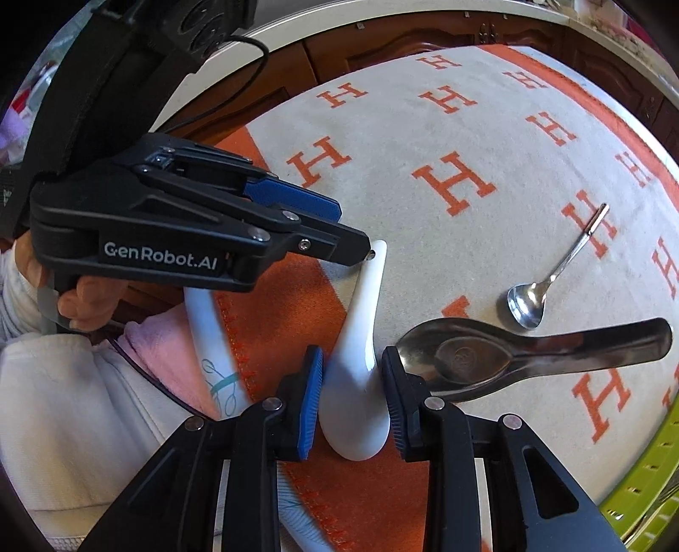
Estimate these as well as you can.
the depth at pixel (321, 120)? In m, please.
0.21 m
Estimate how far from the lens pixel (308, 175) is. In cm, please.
19 cm
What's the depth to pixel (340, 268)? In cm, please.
15 cm
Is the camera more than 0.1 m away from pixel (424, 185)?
yes
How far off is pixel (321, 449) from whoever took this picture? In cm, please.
12 cm
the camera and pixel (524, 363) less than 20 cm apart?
yes
